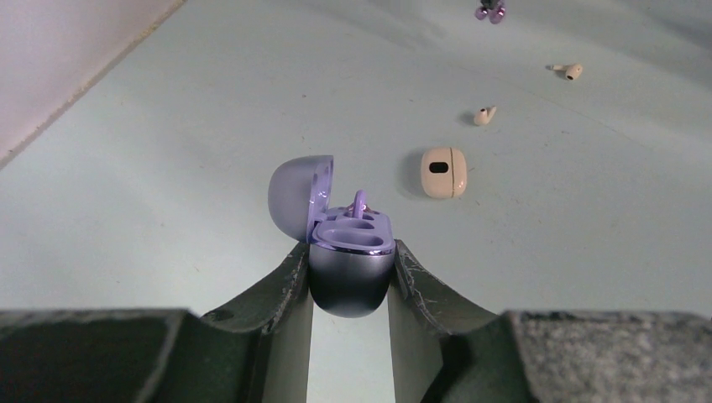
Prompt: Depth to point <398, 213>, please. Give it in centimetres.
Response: 37.1 cm

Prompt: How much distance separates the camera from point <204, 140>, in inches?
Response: 16.7 in

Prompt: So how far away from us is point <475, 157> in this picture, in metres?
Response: 0.385 m

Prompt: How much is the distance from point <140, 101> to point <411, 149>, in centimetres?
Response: 34.6 cm

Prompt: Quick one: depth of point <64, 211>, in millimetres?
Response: 407 mm

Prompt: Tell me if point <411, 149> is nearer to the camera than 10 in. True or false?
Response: False

